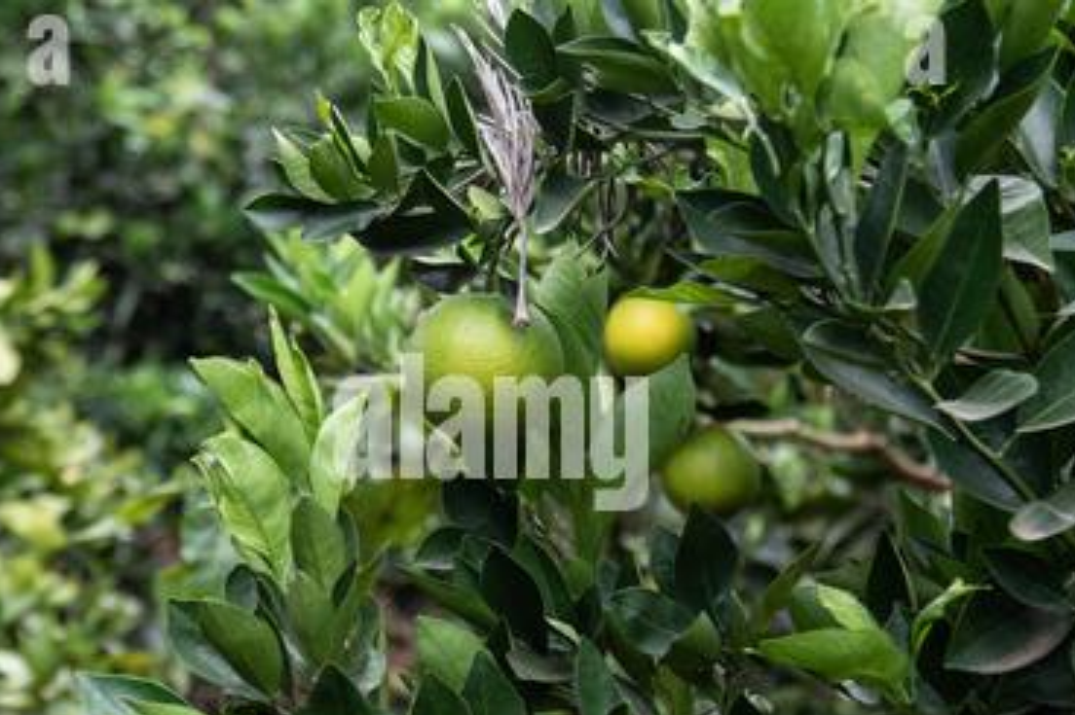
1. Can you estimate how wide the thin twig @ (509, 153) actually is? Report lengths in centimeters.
2.1 cm
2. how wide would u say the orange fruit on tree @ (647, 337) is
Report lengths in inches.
1.8 in
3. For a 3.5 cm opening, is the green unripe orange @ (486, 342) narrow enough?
no
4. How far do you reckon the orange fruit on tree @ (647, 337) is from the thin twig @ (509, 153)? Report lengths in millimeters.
214 mm
